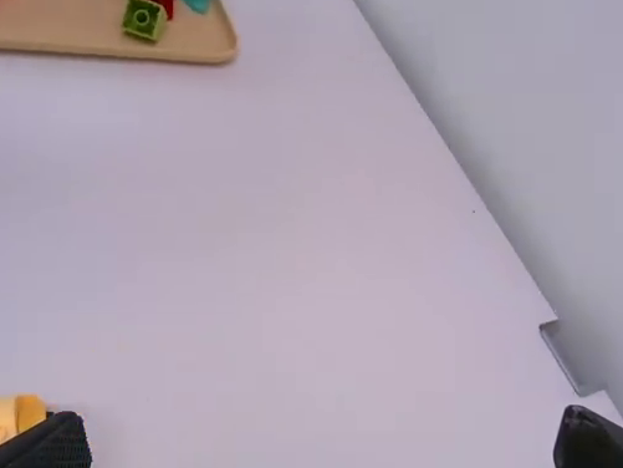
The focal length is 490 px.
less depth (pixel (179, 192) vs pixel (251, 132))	pixel (179, 192)
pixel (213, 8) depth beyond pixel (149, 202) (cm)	17.7
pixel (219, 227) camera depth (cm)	36.8
